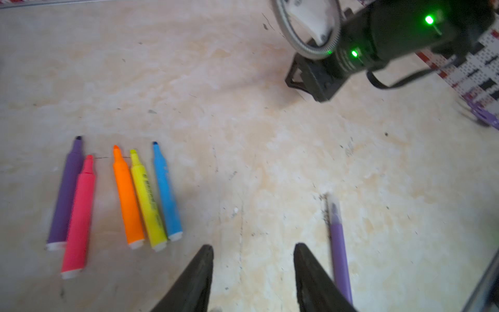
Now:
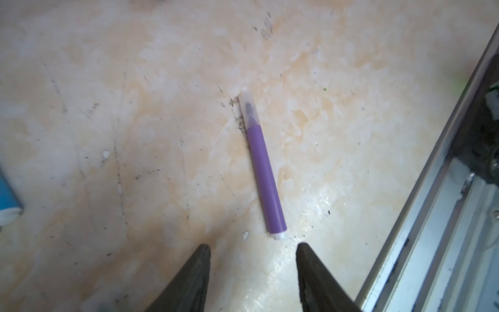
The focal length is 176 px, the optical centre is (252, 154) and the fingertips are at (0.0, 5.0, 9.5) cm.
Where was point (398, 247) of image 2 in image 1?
out of view
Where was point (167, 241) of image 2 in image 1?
[265, 293]
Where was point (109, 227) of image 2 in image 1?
[229, 266]
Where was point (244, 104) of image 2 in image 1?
[331, 204]
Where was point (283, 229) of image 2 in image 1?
out of view
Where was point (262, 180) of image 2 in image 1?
[339, 269]
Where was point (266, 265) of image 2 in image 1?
out of view
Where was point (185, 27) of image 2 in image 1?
[296, 133]
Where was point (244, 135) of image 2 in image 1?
[327, 226]
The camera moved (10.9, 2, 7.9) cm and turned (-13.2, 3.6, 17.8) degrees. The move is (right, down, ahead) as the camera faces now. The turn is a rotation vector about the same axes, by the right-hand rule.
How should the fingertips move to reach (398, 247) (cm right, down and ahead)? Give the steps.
Same point in image 1: out of view, so can't triangulate
Depth ≈ 16.9 cm
Right of the camera ≈ 14.1 cm
Down from the camera ≈ 8.5 cm
Offset = (right, down, depth) - fingertips = (14.1, 8.5, 16.9) - (0.0, 5.0, 9.5) = (14.1, 3.5, 7.4) cm
Would closing now pinch that exact spot? no
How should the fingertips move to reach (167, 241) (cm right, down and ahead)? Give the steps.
Same point in image 1: (265, 293)
Lens distortion: small
With the camera's turn undone = (265, 293) rotated by (13.2, -3.6, -17.8) degrees = (283, 229)
Parallax in x = 283 - 167 = 116 px
Pixels from centre = 283 - 252 = 31 px
Depth = (focal length · move right - pixels from centre · move ahead) / parallax = (176 · 10.9 - 31 · 7.9) / 116 = (1918.4 - 244.9) / 116 = 1673.5 / 116 = 14.4 cm
Right of the camera ≈ -7.0 cm
Down from the camera ≈ 6.8 cm
Offset = (right, down, depth) - fingertips = (-7.0, 6.8, 14.4) - (0.0, 5.0, 9.5) = (-7.0, 1.8, 4.9) cm
Would closing now pinch that exact spot? no
